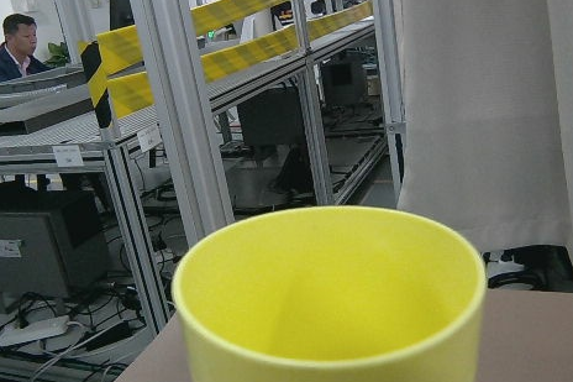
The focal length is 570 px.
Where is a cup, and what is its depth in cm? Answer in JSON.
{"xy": [332, 318], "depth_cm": 16.4}
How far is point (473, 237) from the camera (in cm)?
102.0
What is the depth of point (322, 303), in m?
0.165
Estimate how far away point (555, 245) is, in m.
1.003
